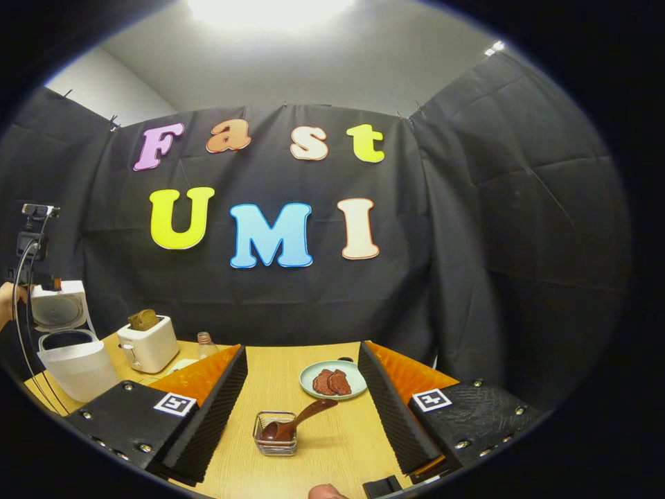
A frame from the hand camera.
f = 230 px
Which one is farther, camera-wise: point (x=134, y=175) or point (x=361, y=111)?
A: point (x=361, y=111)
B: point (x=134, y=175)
A: point (x=361, y=111)
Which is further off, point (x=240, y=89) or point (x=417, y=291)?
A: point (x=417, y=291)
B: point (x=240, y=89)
B: point (x=240, y=89)
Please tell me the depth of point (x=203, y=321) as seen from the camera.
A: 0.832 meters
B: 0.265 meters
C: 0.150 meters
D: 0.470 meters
A: 0.832 meters
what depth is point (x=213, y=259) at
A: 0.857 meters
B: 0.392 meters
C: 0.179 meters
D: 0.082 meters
A: 0.857 meters
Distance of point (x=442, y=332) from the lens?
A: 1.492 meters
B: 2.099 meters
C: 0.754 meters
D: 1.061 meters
C: 0.754 meters
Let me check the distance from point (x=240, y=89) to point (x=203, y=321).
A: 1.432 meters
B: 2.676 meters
B: 2.676 meters
